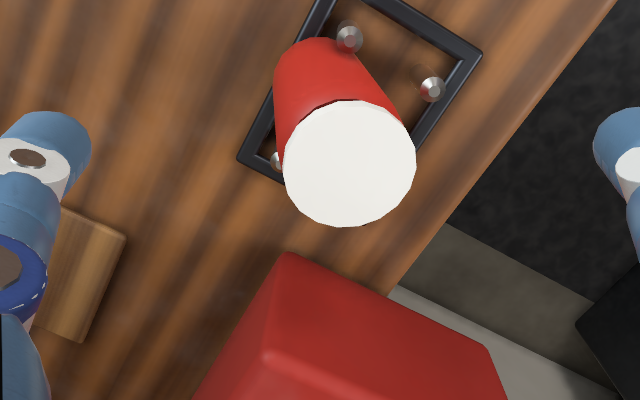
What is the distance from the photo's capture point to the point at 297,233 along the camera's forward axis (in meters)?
0.391

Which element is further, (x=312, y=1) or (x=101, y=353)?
(x=101, y=353)

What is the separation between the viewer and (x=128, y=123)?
354 mm

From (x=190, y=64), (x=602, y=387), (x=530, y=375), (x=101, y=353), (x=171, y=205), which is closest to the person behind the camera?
(x=190, y=64)

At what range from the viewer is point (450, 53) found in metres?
0.316

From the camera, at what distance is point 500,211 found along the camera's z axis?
127.7 cm

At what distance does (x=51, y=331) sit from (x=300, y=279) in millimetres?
261

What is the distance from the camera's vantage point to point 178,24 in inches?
12.66

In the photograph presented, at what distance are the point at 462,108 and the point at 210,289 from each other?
0.267 meters

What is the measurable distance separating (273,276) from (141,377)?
216 millimetres

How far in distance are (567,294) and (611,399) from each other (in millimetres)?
434

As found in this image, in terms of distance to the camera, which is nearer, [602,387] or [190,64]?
[190,64]

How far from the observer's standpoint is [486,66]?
326mm

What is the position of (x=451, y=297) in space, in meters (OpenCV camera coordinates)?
(0.406, 0.301, 1.416)

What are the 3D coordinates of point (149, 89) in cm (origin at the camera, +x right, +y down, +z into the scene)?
(-12.7, -8.3, 34.2)

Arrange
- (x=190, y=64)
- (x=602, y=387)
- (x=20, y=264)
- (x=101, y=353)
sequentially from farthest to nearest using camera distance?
1. (x=602, y=387)
2. (x=101, y=353)
3. (x=190, y=64)
4. (x=20, y=264)

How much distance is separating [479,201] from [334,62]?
110.4 centimetres

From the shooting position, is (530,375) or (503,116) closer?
(503,116)

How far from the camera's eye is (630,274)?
1.324m

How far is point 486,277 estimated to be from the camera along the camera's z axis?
4.525 feet

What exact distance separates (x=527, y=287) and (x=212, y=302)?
122.0cm

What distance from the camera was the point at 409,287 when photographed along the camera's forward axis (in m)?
1.405

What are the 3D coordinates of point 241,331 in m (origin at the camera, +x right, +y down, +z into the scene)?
(-0.066, 0.110, 0.385)
